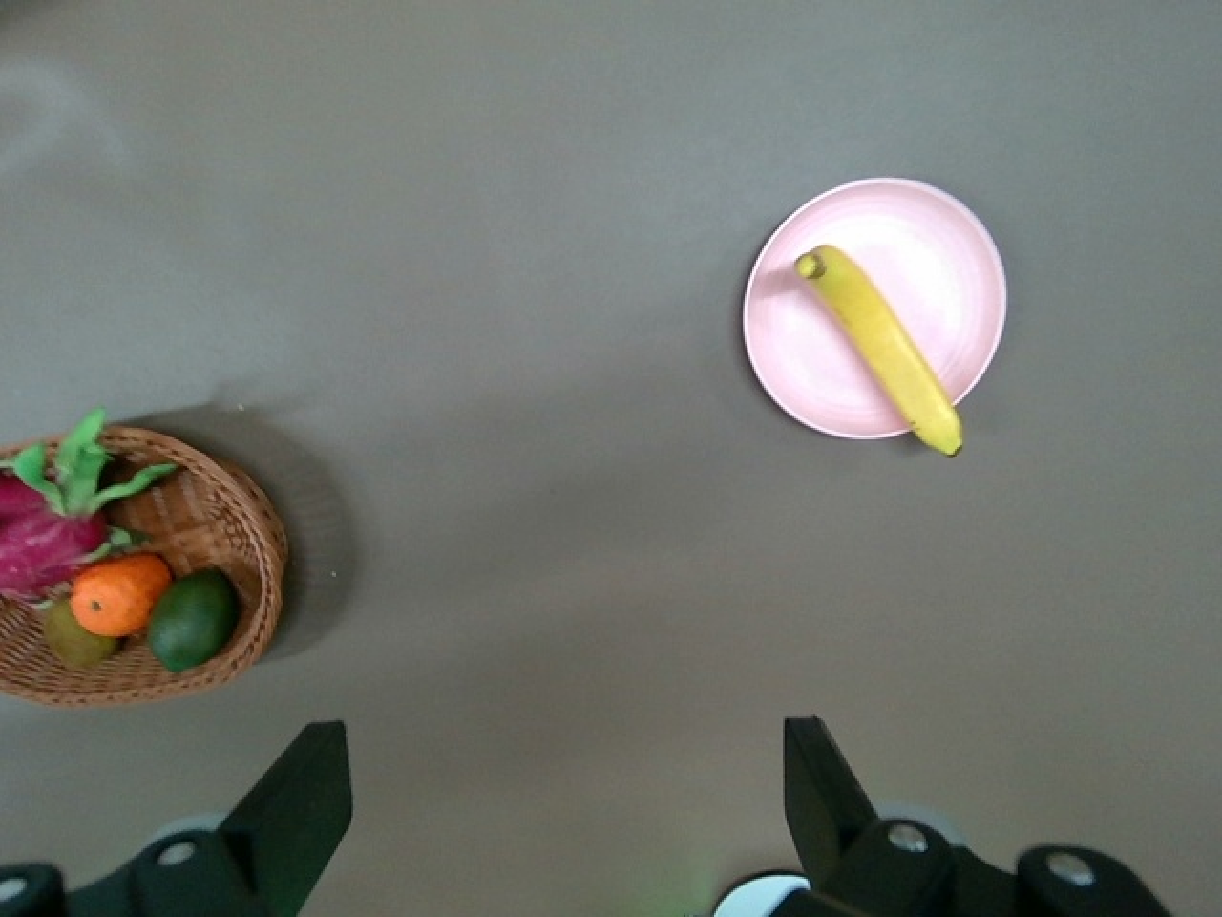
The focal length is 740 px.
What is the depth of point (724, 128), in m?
0.558
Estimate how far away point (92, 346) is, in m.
0.644
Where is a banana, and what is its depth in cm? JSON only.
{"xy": [850, 295], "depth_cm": 53.0}
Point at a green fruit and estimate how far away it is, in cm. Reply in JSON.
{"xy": [193, 621], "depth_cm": 62.1}
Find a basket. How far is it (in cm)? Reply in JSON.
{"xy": [205, 516], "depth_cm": 65.8}
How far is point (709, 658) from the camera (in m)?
0.670
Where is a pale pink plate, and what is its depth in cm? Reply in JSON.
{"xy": [923, 247], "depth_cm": 56.0}
